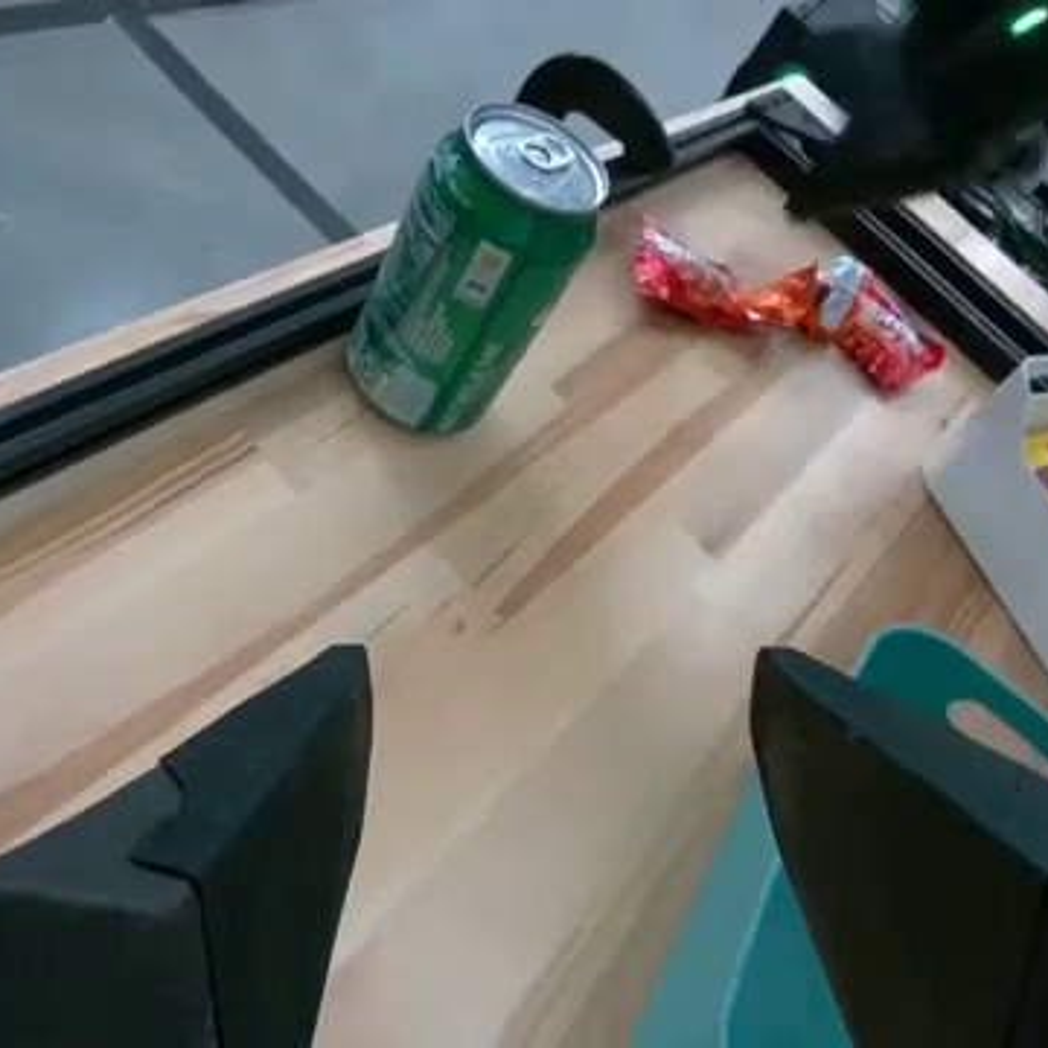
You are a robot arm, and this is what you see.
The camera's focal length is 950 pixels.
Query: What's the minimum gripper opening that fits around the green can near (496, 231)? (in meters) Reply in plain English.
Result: The real-world width of the green can near (496, 231) is close to 0.061 m.
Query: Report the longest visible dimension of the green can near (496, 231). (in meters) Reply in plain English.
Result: Along its longest axis, the green can near (496, 231) measures 0.127 m.
